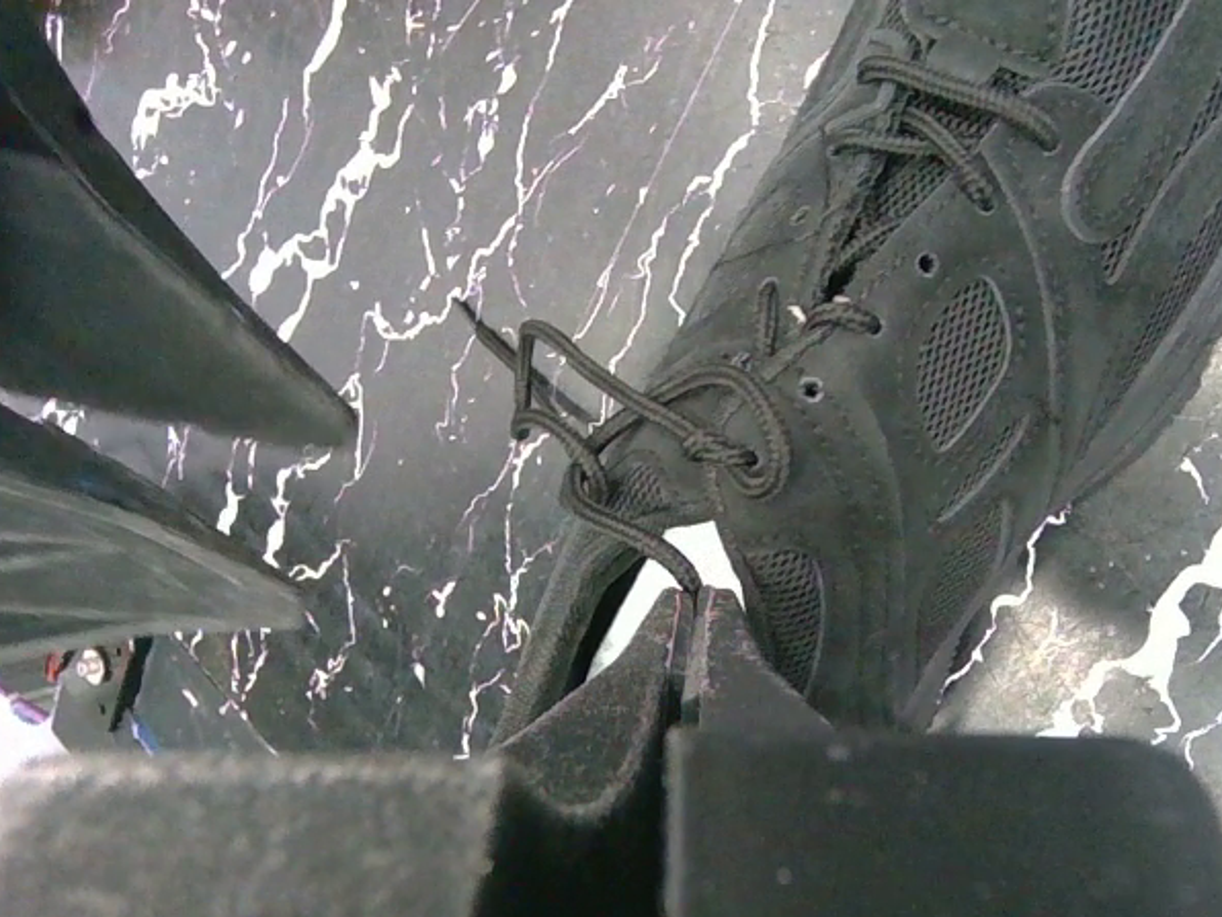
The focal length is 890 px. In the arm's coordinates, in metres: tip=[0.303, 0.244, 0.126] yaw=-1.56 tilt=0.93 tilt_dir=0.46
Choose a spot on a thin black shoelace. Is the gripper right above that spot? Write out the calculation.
Thin black shoelace: at (646, 409)
Spot straight below the gripper: (908, 540)
Gap right in the image ≈ -0.019 m
Gap up in the image ≈ 0.033 m
Image right, in the arm's axes = (cos(yaw), sin(yaw)) = (cos(-1.56), sin(-1.56)) = (0.011, -1.000)
Image up, in the arm's axes = (-sin(yaw), cos(yaw)) = (1.000, 0.011)
Move = gap right × image right + gap up × image up = -0.019 × (0.011, -1.000) + 0.033 × (1.000, 0.011) = (0.033, 0.019) m
Target = tip + move = (0.303, 0.244) + (0.033, 0.019) = (0.336, 0.263) m
Length of the move = √(0.033² + 0.019²) = 0.038 m
Lined up (within 0.02 m)? 0.038 ≥ 0.02, so no
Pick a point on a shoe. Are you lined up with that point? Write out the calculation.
Shoe: at (991, 271)
Spot straight below the gripper: (908, 540)
Gap right in the image ≈ 0.040 m
Gap up in the image ≈ 0.058 m
Image right, in the arm's axes = (cos(yaw), sin(yaw)) = (cos(-1.56), sin(-1.56)) = (0.011, -1.000)
Image up, in the arm's axes = (-sin(yaw), cos(yaw)) = (1.000, 0.011)
Move = gap right × image right + gap up × image up = 0.040 × (0.011, -1.000) + 0.058 × (1.000, 0.011) = (0.058, -0.039) m
Target = tip + move = (0.303, 0.244) + (0.058, -0.039) = (0.361, 0.205) m
Length of the move = √(0.058² + (-0.039)²) = 0.070 m
Lined up (within 0.02 m)? 0.070 ≥ 0.02, so no
